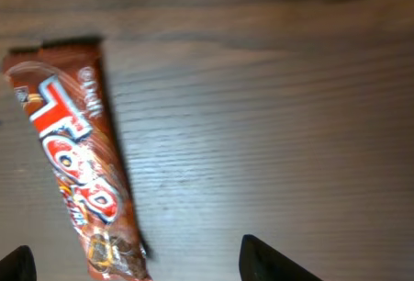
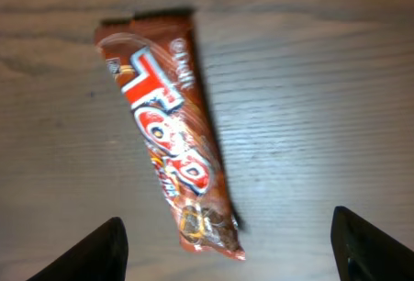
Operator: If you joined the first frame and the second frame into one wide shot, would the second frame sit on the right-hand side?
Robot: no
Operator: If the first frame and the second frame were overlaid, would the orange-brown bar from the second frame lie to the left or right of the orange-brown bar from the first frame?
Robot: right
